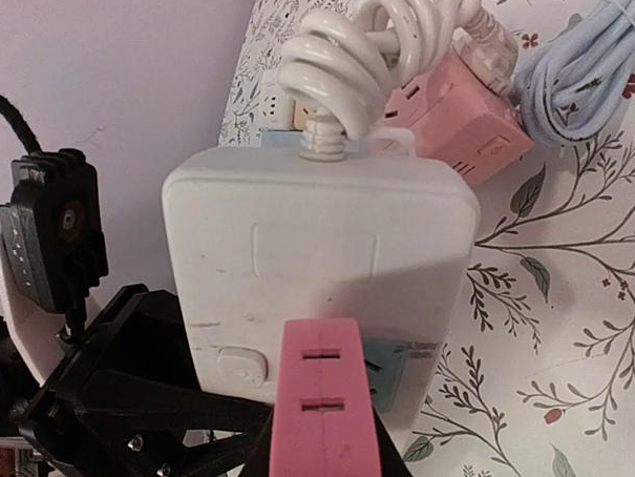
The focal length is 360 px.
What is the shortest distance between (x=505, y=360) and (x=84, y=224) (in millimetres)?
209

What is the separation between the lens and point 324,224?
81 millimetres

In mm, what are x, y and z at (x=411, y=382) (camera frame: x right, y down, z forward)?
(29, 44, 101)

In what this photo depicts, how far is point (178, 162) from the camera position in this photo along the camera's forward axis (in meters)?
0.58

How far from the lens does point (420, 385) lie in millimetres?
102

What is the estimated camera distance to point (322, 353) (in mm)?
68

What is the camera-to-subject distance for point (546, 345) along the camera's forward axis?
153mm

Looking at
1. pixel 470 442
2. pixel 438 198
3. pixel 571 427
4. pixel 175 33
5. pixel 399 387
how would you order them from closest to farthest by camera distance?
pixel 438 198 → pixel 399 387 → pixel 571 427 → pixel 470 442 → pixel 175 33

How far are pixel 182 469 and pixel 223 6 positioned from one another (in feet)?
2.35

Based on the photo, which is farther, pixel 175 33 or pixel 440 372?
pixel 175 33

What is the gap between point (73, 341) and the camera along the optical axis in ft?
0.42

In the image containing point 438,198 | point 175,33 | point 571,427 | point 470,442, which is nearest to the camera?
point 438,198

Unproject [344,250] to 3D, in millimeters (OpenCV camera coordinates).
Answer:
(6, 3, 84)

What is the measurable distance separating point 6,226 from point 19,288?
26mm

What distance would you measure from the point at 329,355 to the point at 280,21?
51.5 cm

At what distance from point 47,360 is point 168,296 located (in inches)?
2.55

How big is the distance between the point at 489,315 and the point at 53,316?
0.22 meters

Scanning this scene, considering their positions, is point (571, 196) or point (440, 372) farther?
point (440, 372)

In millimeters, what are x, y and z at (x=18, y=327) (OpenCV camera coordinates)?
(-115, 35, 101)

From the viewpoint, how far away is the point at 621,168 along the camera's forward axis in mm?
129

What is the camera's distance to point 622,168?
0.421 ft

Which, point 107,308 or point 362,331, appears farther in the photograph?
point 107,308

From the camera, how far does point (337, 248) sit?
0.275 feet
